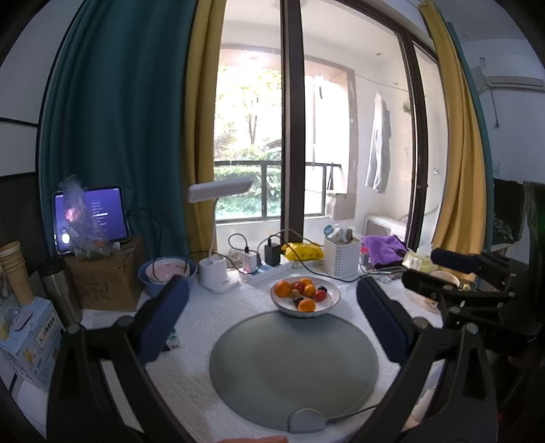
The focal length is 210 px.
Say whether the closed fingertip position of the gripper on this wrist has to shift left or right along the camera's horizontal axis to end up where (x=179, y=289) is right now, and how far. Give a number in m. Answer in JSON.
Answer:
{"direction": "left", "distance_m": 0.048}

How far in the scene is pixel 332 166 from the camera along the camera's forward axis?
237.7cm

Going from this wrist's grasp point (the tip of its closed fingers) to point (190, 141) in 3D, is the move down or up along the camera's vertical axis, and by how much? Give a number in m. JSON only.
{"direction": "up", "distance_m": 0.237}

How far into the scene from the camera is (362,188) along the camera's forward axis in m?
2.359

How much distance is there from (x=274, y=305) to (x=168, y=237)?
0.372 meters

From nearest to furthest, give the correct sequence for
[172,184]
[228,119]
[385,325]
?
[385,325], [172,184], [228,119]

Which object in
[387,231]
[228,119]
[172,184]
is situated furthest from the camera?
[387,231]

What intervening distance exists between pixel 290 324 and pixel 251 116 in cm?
82.7

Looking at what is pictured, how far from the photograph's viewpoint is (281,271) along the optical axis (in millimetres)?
673

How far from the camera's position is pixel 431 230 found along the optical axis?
3.933 ft

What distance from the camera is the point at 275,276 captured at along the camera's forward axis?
64.9 centimetres

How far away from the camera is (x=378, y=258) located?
2.118 ft

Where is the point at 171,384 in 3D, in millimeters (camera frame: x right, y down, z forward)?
(-167, 275, 239)

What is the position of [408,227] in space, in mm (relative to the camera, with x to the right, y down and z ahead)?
(831, 43, 1065)

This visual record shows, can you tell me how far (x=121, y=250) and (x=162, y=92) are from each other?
436 millimetres

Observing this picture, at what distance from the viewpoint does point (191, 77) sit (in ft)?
1.357

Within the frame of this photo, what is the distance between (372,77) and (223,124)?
1498mm

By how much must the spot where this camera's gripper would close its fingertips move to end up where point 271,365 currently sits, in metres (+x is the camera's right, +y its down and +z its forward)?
(0.002, 0.225, 0.181)

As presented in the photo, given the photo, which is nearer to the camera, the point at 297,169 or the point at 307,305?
the point at 307,305

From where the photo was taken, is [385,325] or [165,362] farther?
[165,362]

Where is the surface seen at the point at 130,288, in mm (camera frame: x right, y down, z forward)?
(-339, 165, 405)

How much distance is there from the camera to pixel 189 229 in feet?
1.928

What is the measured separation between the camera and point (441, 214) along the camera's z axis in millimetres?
917

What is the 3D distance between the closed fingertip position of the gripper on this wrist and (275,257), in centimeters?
53.9

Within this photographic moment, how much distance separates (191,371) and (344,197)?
93.56 inches

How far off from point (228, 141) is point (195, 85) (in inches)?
17.56

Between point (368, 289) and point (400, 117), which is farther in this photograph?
point (400, 117)
